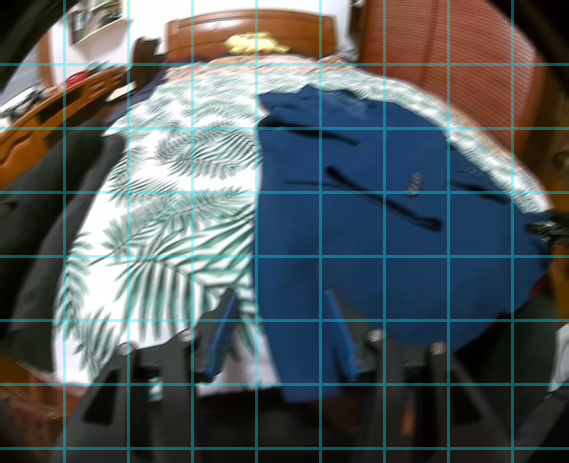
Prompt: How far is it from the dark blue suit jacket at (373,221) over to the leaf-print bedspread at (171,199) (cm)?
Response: 20 cm

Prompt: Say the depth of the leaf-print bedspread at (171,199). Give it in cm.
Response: 20 cm

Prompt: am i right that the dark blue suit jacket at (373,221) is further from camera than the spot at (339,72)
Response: nope

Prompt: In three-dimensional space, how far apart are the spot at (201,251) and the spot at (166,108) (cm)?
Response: 54 cm

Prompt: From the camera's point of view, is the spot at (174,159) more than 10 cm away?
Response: yep

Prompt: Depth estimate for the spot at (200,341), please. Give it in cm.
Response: 7 cm

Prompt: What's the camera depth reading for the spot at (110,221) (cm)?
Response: 17 cm

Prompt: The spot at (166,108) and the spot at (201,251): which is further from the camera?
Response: the spot at (166,108)

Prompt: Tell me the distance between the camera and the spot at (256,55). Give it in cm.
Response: 118 cm

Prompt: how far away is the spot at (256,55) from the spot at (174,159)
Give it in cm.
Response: 151 cm

